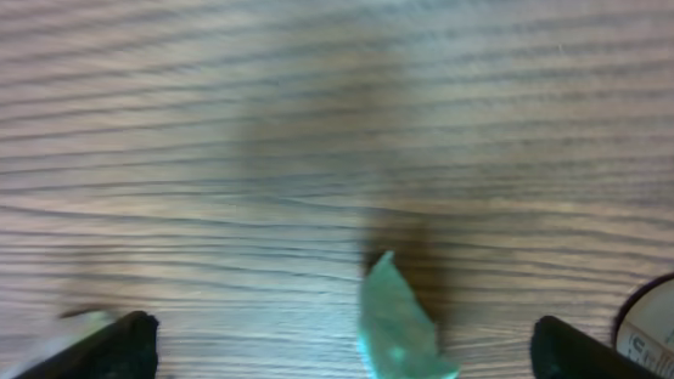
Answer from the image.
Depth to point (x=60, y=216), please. Point (x=60, y=216) sits about 176 mm away.
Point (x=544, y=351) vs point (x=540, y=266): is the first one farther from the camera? No
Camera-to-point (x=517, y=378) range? Close to 196 mm.
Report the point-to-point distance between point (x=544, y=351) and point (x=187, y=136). Roughly 143 mm.
